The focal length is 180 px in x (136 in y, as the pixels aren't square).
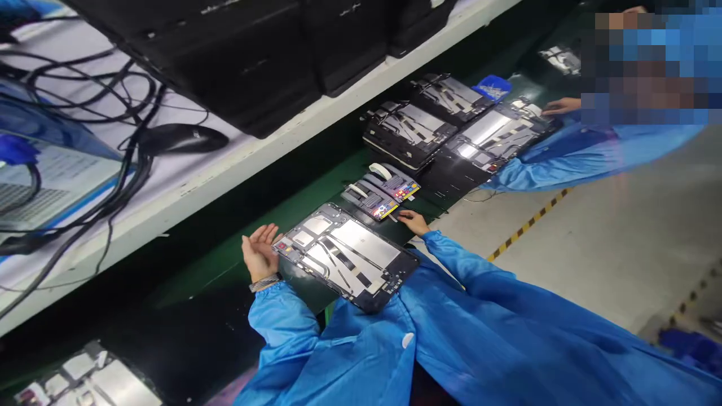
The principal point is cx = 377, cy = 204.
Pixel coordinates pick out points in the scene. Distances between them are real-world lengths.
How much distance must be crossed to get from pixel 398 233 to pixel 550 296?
0.475 m

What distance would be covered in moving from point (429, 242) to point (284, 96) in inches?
20.30

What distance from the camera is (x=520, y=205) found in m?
1.491

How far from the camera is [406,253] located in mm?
341

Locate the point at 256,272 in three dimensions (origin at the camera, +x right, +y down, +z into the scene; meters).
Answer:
(-0.276, 0.205, 0.403)

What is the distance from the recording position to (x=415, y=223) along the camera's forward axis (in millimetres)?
554

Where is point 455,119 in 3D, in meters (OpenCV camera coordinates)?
(0.224, -0.319, 0.502)

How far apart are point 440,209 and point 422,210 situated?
0.259 feet

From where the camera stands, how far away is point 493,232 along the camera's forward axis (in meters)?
1.453

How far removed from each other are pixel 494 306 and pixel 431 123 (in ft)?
1.823

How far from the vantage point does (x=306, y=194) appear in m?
0.690

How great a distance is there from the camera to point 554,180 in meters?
0.640

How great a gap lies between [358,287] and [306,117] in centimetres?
40.9

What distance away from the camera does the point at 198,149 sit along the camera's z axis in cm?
28.5

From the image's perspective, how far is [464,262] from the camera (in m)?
0.428

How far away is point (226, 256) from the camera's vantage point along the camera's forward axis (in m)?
0.717

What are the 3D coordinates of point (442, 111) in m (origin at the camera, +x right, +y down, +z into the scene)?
(0.188, -0.352, 0.506)

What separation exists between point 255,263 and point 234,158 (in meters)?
0.305
